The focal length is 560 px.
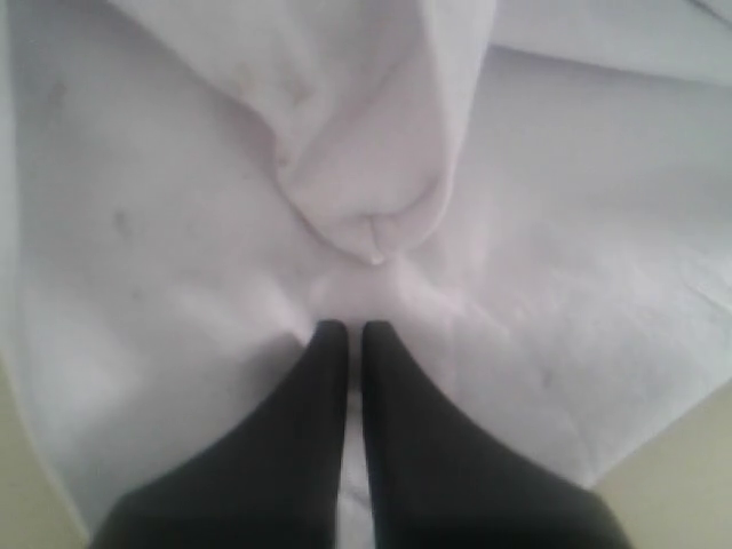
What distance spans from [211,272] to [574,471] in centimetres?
10.5

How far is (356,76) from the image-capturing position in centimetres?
12.3

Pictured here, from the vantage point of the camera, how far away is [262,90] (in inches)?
4.66

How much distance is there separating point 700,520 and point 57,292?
0.19 meters

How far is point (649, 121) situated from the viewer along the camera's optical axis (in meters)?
0.15

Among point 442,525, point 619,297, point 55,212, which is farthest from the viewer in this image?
point 619,297

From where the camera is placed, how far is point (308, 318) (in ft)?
0.41

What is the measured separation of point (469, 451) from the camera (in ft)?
0.23

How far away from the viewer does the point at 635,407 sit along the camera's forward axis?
14.8 cm

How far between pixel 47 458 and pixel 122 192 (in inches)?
2.14

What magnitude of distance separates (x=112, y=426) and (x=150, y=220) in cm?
4.2

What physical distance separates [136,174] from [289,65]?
3.9 cm

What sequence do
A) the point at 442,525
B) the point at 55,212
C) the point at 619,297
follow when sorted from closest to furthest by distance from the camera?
the point at 442,525 < the point at 55,212 < the point at 619,297

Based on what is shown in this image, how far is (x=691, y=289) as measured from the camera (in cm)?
15.3

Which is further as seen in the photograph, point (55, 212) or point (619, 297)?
point (619, 297)

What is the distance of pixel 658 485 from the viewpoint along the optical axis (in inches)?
6.58

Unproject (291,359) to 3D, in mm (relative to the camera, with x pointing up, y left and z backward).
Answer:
(-25, 16, -125)

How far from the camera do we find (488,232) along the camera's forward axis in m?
0.14

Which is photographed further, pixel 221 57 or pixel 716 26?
pixel 716 26

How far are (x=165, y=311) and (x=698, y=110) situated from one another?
5.75 inches

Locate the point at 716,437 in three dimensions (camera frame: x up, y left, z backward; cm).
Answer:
(-5.7, -10.7, -17.3)

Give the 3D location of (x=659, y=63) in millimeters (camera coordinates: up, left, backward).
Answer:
(48, -77, -148)
